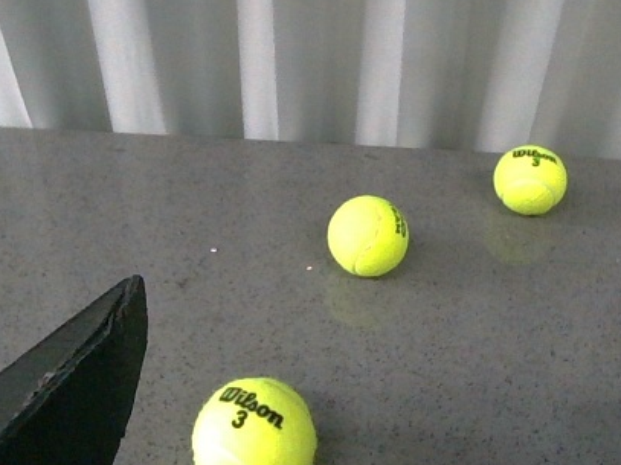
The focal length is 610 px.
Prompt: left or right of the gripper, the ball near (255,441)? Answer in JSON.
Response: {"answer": "left"}

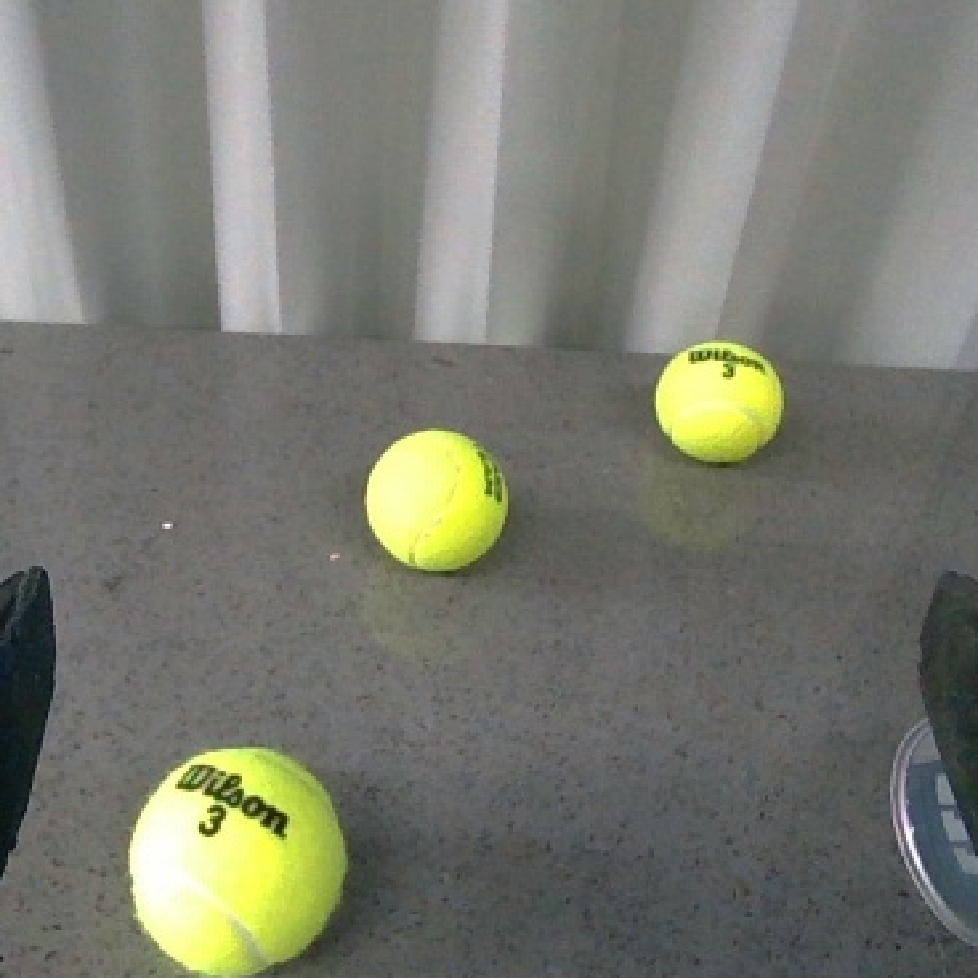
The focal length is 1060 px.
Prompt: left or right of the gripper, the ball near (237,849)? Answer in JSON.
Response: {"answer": "left"}

